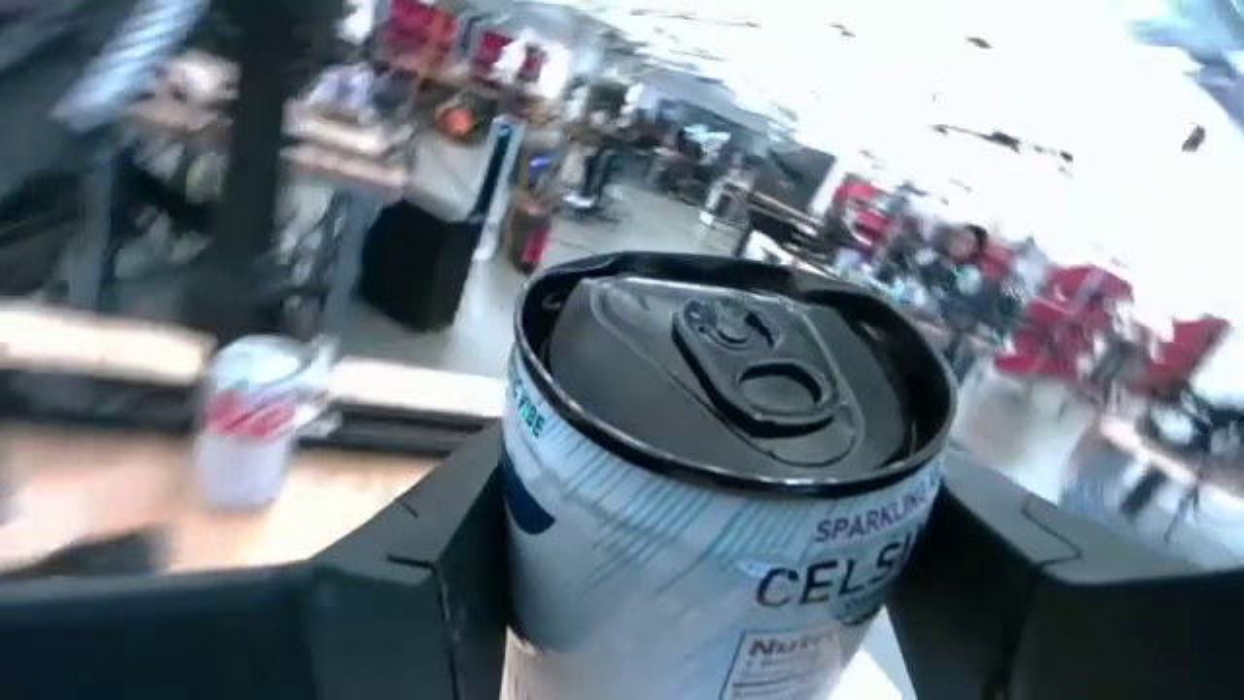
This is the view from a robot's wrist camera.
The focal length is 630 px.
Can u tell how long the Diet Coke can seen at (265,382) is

Around 13.6 centimeters, longest side.

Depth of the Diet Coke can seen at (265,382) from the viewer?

Somewhere near 45.5 centimeters.

